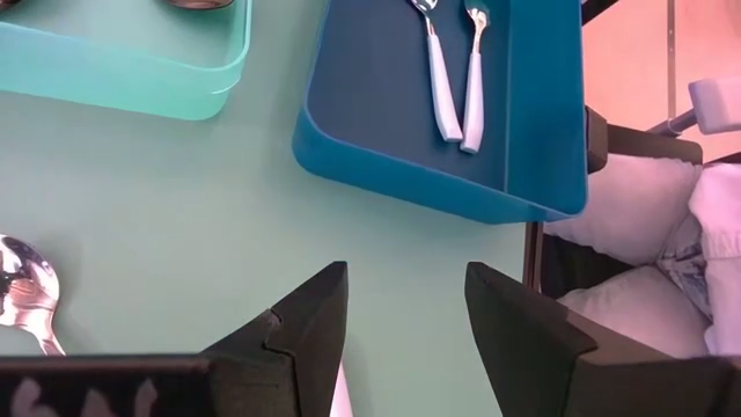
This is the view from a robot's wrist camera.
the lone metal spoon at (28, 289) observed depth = 163 mm
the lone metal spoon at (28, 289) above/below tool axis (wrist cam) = down 32 mm
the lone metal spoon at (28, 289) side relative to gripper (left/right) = left
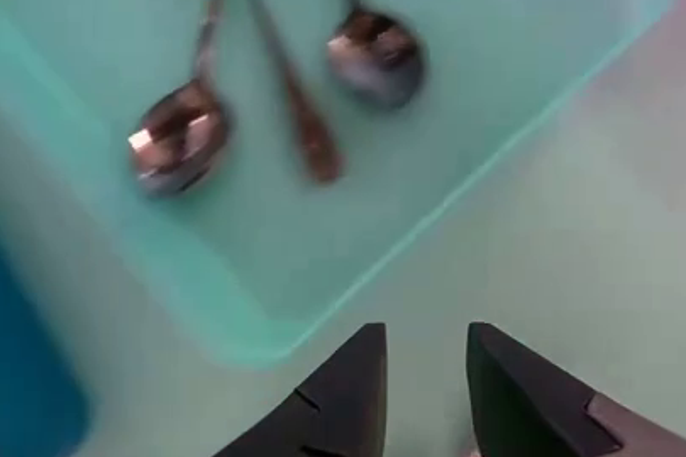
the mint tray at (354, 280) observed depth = 226 mm
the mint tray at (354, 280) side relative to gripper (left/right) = left
